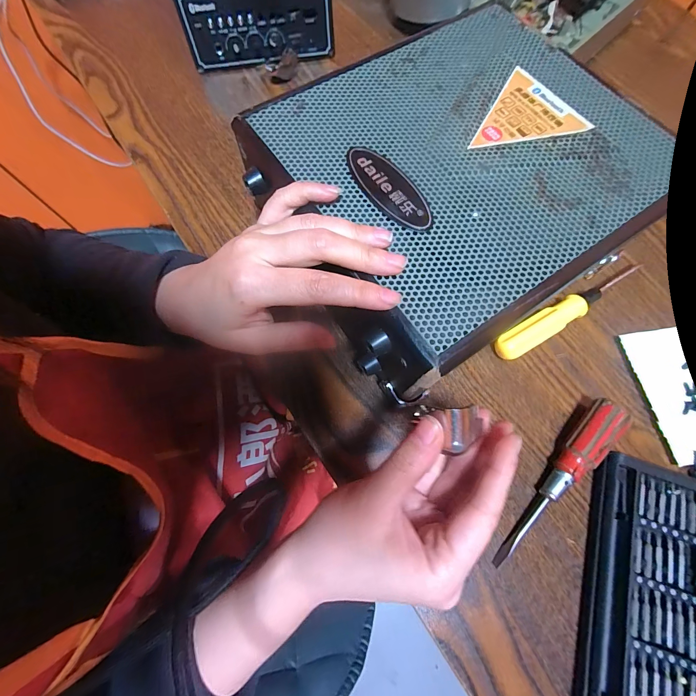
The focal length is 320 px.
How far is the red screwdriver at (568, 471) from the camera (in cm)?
22.2
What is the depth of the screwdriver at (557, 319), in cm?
26.2
